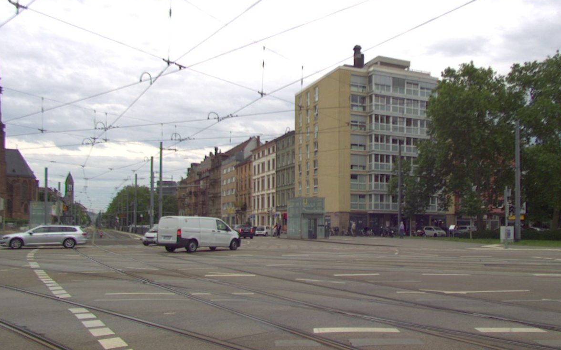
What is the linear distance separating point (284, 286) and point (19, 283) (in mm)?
6588

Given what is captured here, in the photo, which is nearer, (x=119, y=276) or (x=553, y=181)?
(x=119, y=276)

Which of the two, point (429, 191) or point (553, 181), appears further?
point (429, 191)

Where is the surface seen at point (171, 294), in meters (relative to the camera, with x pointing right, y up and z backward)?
(-2.25, -2.42, -9.87)

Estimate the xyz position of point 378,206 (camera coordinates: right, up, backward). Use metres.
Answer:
(13.65, -4.32, -65.31)

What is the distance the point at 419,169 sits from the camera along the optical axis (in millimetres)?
57286

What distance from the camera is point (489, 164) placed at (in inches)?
1957

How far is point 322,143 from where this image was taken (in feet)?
229

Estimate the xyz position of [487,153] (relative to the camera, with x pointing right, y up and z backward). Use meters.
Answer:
(25.88, 2.63, -58.67)

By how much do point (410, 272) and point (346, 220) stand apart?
50470 millimetres

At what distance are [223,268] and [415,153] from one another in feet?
185

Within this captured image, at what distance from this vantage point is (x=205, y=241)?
2586 cm

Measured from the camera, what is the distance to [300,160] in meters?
77.2

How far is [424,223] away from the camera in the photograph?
70.1 metres

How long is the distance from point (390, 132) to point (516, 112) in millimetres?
19031

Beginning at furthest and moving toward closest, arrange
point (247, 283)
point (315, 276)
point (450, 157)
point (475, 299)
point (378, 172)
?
point (378, 172)
point (450, 157)
point (315, 276)
point (247, 283)
point (475, 299)

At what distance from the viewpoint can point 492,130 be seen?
49430mm

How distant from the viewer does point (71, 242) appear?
29972 mm

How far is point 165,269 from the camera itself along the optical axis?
16293 millimetres

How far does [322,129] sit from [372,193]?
39.9 ft

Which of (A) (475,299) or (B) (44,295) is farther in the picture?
(B) (44,295)

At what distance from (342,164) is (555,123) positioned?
2694 cm

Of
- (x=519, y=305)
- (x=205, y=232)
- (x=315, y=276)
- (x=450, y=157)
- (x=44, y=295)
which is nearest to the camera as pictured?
(x=519, y=305)
